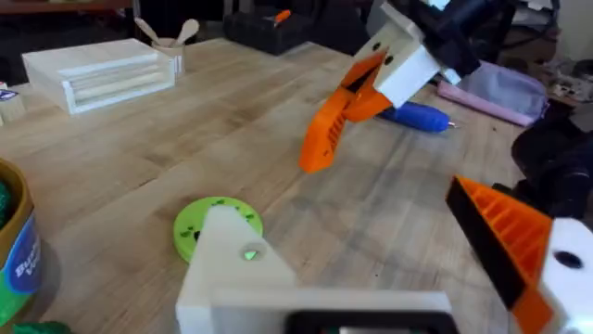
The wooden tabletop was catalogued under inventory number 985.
Operator: How much farther from the camera is the holder at pixel column 165, row 61 than the point at pixel column 330, row 130 (cm)?
Robot: 25.9 centimetres
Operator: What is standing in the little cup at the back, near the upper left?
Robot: Wooden spoons or similar utensils
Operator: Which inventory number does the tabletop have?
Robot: 985
Operator: Distance of the point at column 301, row 247 relative to the holder at pixel column 165, row 61 (cm)?
Robot: 44.3 centimetres
Operator: For this photo, is the point at column 301, row 247 or the point at column 260, row 136 closer to the camera?
Robot: The point at column 301, row 247
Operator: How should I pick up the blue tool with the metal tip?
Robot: By its thick body, not the tip
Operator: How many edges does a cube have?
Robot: A cube has twelve edges.
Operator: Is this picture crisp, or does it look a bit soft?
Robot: A bit soft and blurry
